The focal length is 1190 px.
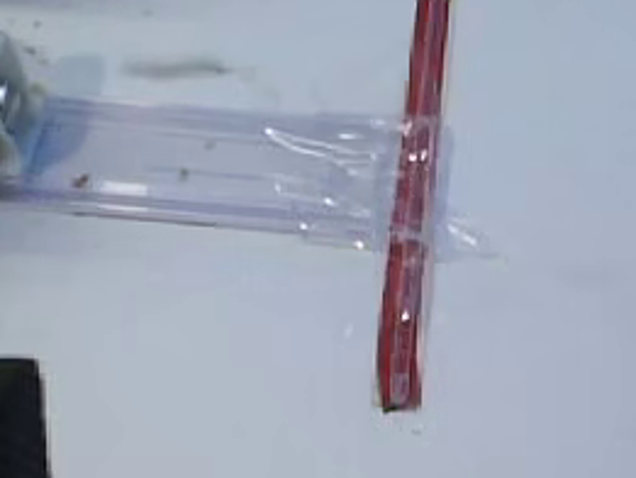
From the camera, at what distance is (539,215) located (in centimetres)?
32.8

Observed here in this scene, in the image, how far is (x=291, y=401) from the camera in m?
0.305

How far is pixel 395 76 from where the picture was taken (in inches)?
13.89

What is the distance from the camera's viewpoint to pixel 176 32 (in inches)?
14.35

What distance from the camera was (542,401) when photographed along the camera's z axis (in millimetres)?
302

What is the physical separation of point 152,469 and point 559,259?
4.66 inches

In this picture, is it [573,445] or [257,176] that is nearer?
[573,445]

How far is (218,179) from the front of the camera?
33.8 centimetres

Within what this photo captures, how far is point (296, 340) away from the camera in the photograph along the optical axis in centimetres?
31.3

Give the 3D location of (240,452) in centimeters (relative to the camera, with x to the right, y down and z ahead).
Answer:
(-1.9, 5.2, 29.9)

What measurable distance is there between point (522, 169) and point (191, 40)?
109 millimetres

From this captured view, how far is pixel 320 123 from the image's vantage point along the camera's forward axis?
1.134 ft

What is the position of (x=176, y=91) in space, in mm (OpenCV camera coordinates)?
(-42, -44, 354)

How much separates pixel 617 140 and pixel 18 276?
17.1 centimetres

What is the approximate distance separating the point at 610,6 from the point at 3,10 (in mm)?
189

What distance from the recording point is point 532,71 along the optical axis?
0.352 metres

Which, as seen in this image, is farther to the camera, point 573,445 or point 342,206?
point 342,206

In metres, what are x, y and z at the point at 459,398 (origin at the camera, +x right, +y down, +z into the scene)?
(0.036, 0.040, 0.303)

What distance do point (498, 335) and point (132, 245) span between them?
10.2 centimetres

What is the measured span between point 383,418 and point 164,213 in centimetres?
8.5
